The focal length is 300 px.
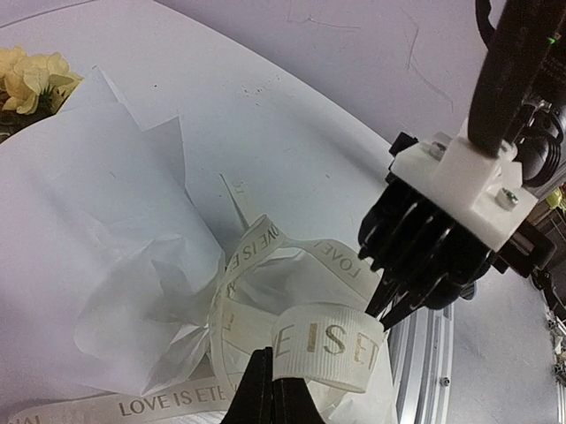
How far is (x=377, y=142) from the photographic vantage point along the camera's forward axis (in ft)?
1.747

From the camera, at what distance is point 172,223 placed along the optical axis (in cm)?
14.4

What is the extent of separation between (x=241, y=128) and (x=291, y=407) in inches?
13.84

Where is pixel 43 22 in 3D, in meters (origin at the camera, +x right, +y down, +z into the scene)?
(-0.393, -0.312, 0.337)

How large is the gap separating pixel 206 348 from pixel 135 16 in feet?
1.908

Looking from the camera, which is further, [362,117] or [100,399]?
[362,117]

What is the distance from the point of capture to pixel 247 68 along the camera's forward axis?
0.486 metres

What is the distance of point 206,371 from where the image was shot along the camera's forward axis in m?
0.172

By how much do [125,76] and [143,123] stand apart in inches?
3.97

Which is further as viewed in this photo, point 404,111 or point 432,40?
point 404,111

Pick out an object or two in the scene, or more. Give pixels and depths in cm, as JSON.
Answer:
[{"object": "ribbon", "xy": [328, 344], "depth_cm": 7.7}, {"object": "paper", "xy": [106, 230], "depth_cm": 11.8}]

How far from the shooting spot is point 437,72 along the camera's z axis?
1.543ft

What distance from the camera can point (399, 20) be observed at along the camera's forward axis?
440 mm

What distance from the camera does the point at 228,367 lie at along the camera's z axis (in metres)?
0.148

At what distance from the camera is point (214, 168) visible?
314mm

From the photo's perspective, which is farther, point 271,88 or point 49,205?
point 271,88

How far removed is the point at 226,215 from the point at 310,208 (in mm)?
105

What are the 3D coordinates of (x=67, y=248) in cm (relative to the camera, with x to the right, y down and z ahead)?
(-8.7, 1.8, 10.5)
